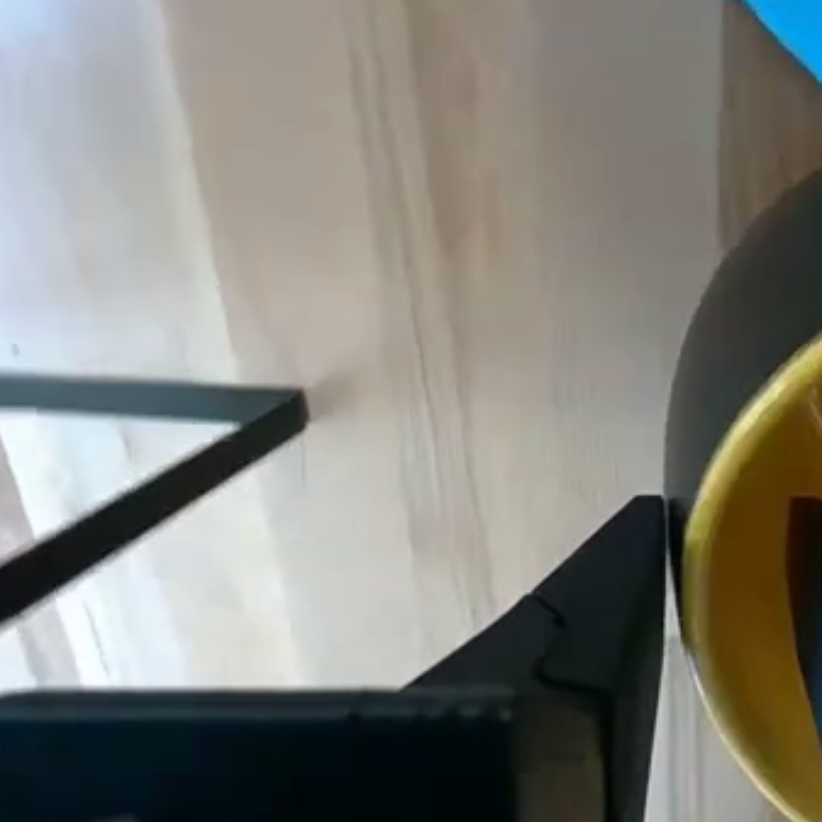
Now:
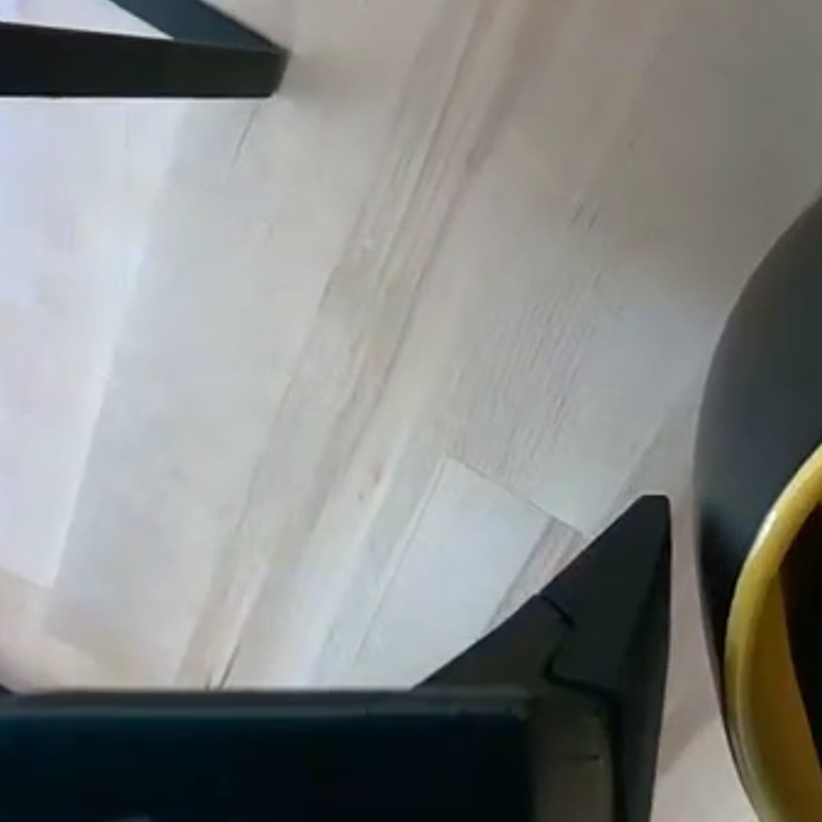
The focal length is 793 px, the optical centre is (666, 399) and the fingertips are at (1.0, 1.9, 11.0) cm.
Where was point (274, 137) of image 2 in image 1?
[324, 453]
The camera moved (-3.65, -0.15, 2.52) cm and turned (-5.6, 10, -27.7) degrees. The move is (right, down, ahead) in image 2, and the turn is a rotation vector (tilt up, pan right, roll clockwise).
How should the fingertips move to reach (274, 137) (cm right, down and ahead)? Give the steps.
In image 1: (324, 453)
Lens distortion: small
With the camera's turn undone = (324, 453) rotated by (5.6, -10, 27.7) degrees = (182, 162)
Shift in x = 182 − 274 = -92 px
Pixels from centre = 182 − 666 = -484 px
Depth = (focal length × move right − pixels from centre × move ahead) ÷ shift = (793 × (-3.65) − (-484) × 2.52) ÷ (-92) = (-2894.45 − (-1219.68)) ÷ (-92) = -1674.77 ÷ (-92) = 18.2 cm
Right of the camera = (x − centre x) × depth ÷ focal length = (274 − 666) × 18.2 ÷ 793 = -9.0 cm
Down from the camera = (y − centre y) × depth ÷ focal length = (137 − 399) × 18.2 ÷ 793 = -6.0 cm
From the fingertips = (right, down, depth) − fingertips = (-9.0, -6.0, 18.2) − (1.0, 1.9, 11.0) = (-10.0, -7.9, 7.2) cm
Between the fingers? no
